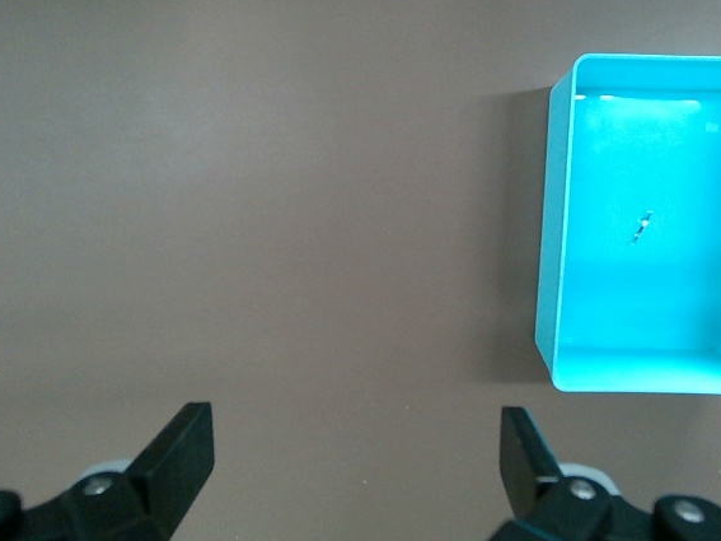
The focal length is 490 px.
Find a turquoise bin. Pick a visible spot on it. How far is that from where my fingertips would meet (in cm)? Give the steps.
Where the fingertips would meet: pixel (361, 416), depth ≈ 16.4 cm
Turquoise bin: pixel (668, 287), depth ≈ 56.8 cm
Forward = object depth − fingertip depth = 56.8 − 16.4 = 40.4 cm
Right of the fingertips ≈ 33.0 cm
Down from the fingertips ≈ -0.2 cm
Distance = √(forward² + right² + down²) = √(40.4² + 33.0² + (-0.2)²) = 52.2 cm
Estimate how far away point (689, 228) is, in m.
0.560
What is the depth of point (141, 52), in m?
0.548
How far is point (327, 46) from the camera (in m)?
0.545
